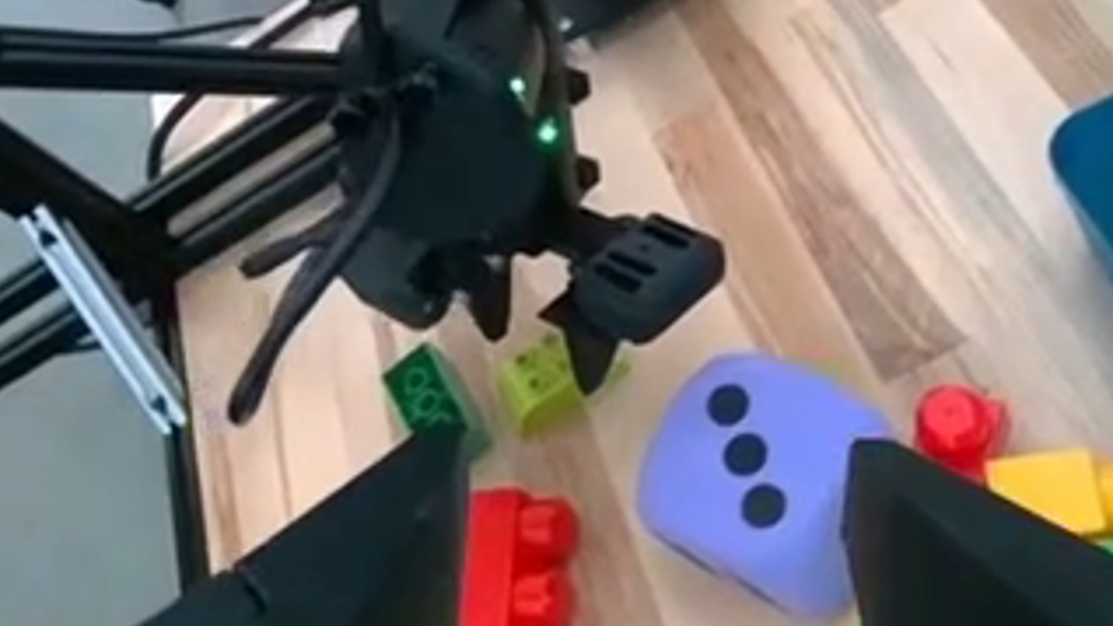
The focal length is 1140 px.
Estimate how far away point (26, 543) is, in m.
1.942
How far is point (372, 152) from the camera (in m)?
0.353
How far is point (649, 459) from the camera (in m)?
0.444
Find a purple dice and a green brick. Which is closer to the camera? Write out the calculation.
Purple dice: at (764, 424), depth ≈ 42.7 cm
Green brick: at (421, 379), depth ≈ 58.4 cm
Comparison: 42.7 < 58.4
Closer: purple dice
